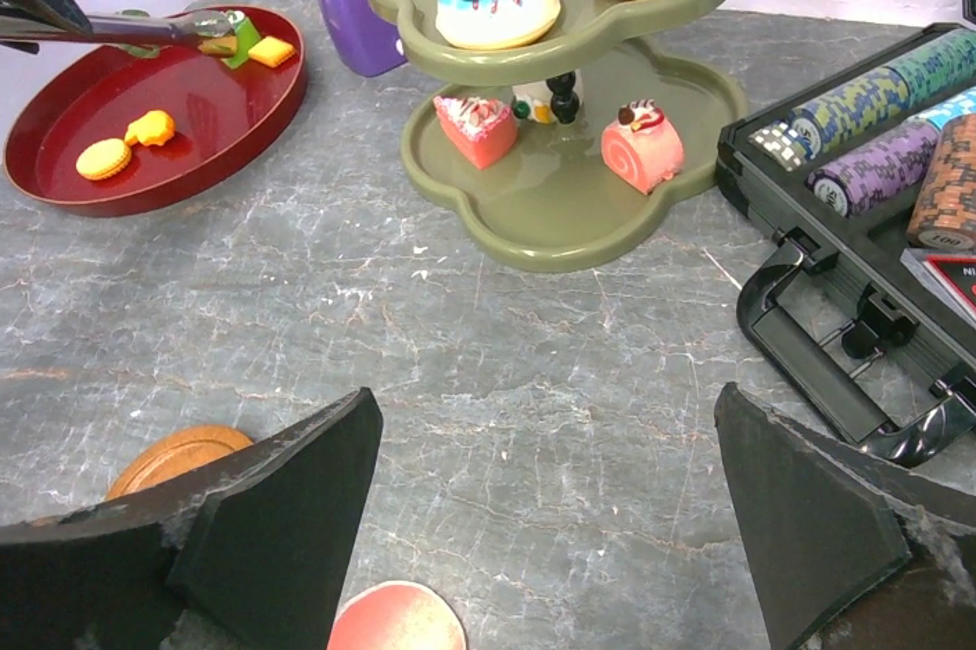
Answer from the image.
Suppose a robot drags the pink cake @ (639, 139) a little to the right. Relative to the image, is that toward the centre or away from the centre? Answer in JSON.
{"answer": "away from the centre"}
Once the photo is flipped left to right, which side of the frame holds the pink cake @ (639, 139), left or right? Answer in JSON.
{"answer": "left"}
